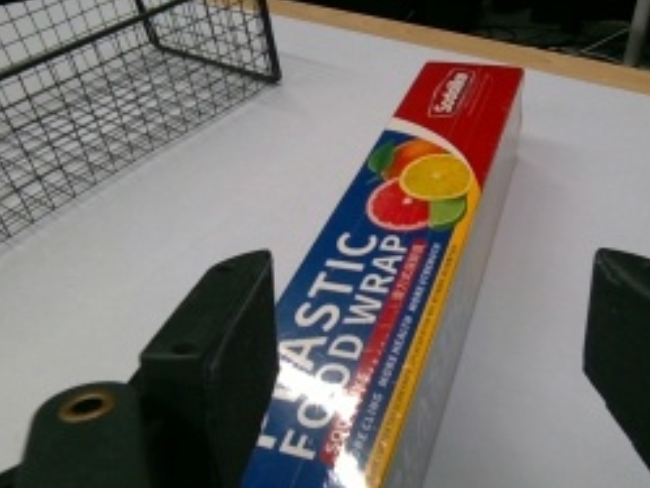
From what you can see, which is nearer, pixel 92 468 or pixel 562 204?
pixel 92 468

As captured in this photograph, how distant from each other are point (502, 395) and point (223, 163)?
0.709ft

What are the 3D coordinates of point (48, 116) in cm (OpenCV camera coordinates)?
(-19.1, -8.9, 41.7)

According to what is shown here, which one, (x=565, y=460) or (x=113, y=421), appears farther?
(x=565, y=460)

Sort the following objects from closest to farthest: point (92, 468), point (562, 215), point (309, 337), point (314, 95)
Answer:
point (92, 468)
point (309, 337)
point (562, 215)
point (314, 95)

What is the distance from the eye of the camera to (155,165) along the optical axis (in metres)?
0.355

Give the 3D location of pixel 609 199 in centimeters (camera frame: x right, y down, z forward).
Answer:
(14.9, -2.3, 28.3)

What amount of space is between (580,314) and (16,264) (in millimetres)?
272

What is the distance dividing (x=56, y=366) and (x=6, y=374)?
0.79 inches

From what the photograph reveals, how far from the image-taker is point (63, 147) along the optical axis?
1.259 feet

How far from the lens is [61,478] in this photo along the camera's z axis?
56mm

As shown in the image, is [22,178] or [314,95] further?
[314,95]

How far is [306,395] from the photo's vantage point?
15.5 cm

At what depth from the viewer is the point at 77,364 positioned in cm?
24.8

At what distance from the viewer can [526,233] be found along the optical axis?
273mm

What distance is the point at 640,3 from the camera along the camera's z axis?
1.428 meters

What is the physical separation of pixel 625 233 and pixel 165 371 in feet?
0.843

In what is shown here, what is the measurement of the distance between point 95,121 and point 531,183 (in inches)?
11.57

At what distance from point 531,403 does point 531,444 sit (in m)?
0.017

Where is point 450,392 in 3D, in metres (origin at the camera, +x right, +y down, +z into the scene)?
(0.048, 0.057, 0.212)

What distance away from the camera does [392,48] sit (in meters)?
0.441

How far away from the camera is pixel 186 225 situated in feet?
1.011

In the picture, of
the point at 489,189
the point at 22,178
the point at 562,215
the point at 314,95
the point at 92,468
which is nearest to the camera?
the point at 92,468
